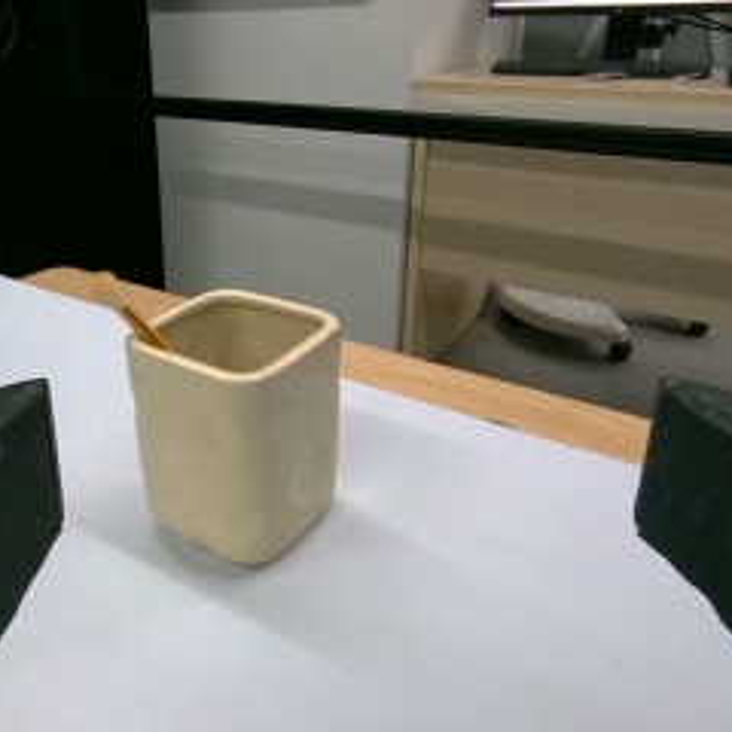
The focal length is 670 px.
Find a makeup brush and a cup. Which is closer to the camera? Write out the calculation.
Makeup brush: pixel (147, 330), depth ≈ 30.1 cm
Cup: pixel (236, 391), depth ≈ 26.5 cm
Comparison: 26.5 < 30.1
Closer: cup
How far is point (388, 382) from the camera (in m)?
0.52
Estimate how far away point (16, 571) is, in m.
0.08
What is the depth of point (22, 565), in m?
0.08
